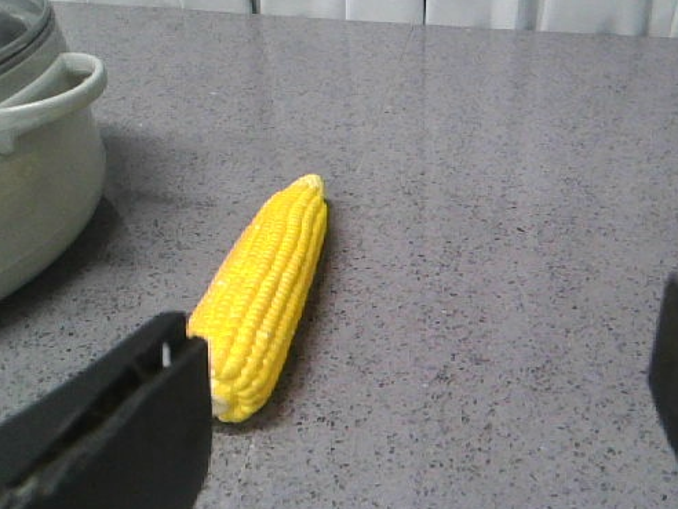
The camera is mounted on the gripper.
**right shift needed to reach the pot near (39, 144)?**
no

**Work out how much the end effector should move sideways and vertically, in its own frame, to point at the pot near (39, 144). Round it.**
left by 0.20 m, down by 0.04 m

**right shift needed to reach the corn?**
no

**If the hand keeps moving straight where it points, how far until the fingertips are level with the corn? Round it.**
about 0.18 m

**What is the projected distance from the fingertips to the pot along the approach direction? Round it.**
about 0.25 m

